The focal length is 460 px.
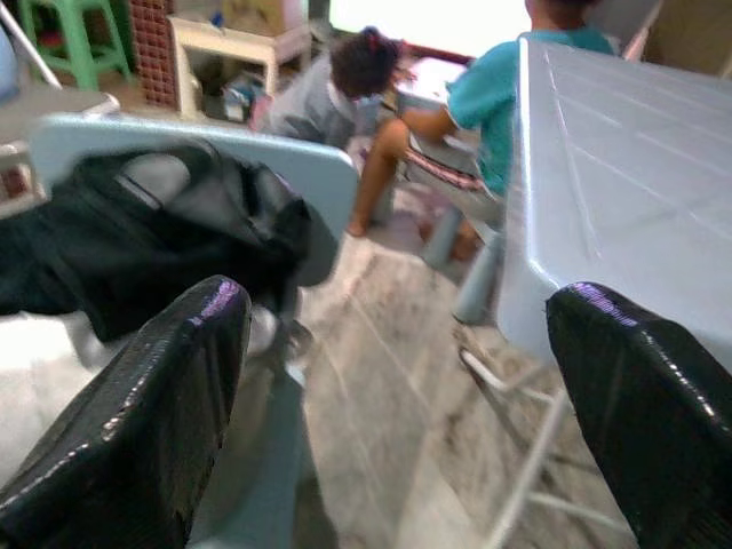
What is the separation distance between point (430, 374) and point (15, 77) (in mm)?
1249

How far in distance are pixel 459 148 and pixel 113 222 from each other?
0.990m

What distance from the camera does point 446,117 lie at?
44.11 inches

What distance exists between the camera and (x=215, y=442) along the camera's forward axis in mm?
83

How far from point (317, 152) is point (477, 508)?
766 millimetres

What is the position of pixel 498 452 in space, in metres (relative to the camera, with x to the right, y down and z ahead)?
(0.286, 0.398, 1.007)

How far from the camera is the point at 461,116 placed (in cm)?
105.7

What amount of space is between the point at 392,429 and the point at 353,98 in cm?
90.5

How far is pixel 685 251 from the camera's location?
251mm

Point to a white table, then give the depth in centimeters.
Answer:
[618,172], 33.7 centimeters

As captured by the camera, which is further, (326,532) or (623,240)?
(326,532)

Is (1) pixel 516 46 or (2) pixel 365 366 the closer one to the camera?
(1) pixel 516 46

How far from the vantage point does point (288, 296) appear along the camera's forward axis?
418 millimetres

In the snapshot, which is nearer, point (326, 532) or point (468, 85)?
point (326, 532)

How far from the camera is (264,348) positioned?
0.356 m

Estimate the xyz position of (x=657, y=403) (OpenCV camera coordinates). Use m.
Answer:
(0.042, 0.019, 0.067)

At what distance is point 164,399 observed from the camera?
61 mm

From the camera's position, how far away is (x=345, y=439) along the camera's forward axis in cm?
98.7
